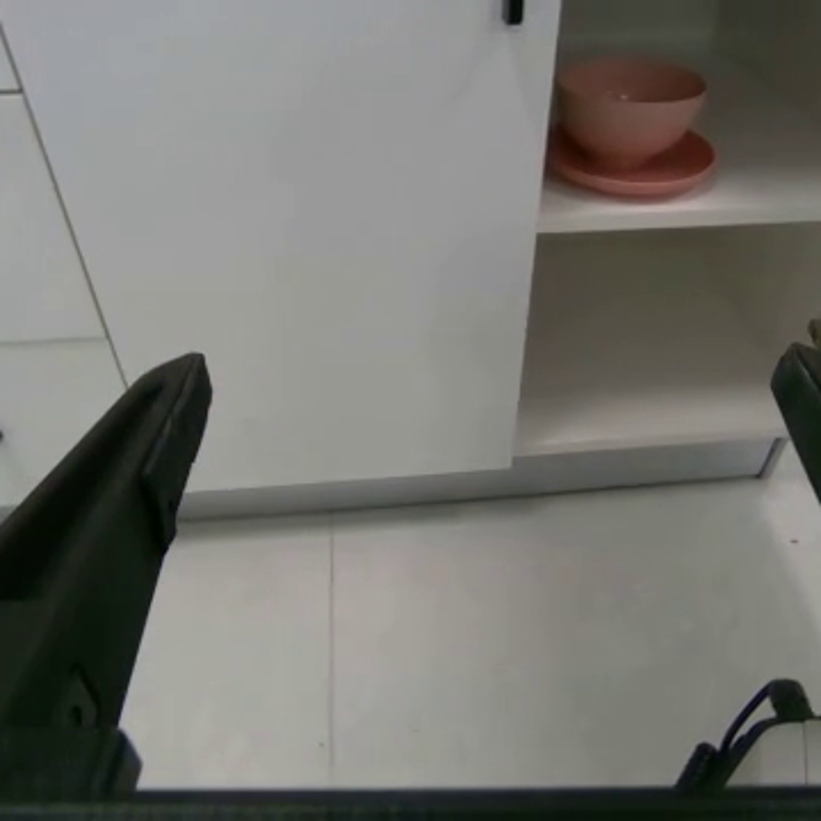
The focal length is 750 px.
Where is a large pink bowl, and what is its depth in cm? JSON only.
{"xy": [621, 106], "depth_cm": 68.7}
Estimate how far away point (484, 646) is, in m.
0.817
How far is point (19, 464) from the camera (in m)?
0.770
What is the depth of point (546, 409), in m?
0.912
